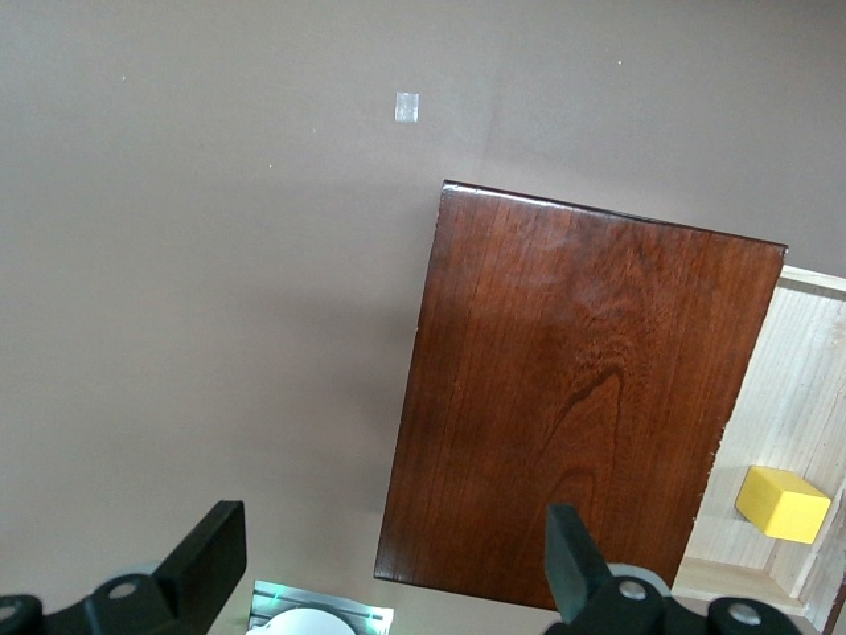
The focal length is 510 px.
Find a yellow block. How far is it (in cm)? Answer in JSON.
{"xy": [783, 504], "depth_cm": 47.1}
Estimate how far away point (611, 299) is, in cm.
38.4
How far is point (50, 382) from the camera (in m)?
0.65
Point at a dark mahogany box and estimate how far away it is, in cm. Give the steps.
Position in the image: (580, 397)
Edge pixels: (408, 378), (720, 438)
Span in the image = sqrt((720 - 408)**2 + (438 - 378)**2) = 318 px
True span ~ 25.3 cm
Distance = focal length * true span / span in the image = 510 * 25.3 / 318 = 40.6 cm
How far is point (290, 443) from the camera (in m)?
0.65
